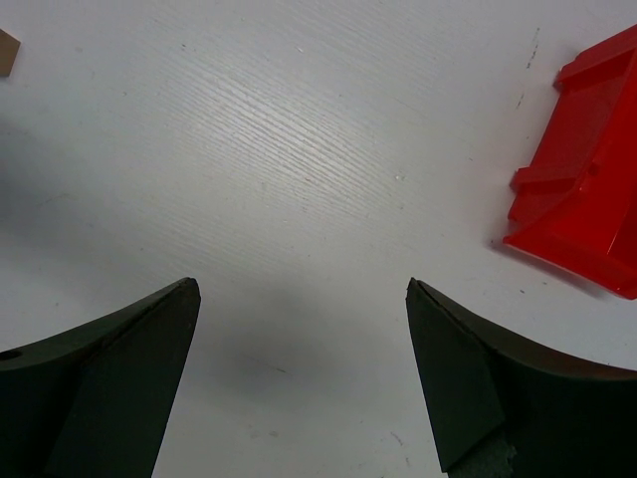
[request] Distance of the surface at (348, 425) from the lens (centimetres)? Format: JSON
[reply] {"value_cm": 31.7}
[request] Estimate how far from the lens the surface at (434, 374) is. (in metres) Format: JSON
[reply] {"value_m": 0.116}
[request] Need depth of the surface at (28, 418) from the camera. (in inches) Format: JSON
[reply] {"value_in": 2.5}
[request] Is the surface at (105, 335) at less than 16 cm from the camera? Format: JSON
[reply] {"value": true}
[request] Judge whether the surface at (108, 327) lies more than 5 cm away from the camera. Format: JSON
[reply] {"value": true}
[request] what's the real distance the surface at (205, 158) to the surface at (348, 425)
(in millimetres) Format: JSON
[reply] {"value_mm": 239}
